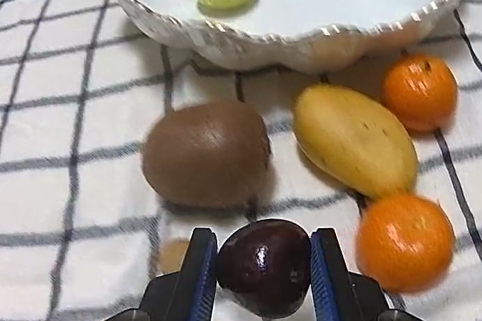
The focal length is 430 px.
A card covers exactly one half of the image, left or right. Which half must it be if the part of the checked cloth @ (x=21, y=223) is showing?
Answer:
right
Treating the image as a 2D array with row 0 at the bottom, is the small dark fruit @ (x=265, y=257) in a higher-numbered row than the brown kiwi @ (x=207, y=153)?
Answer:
no
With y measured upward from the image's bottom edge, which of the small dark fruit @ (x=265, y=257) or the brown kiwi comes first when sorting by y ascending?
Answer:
the small dark fruit
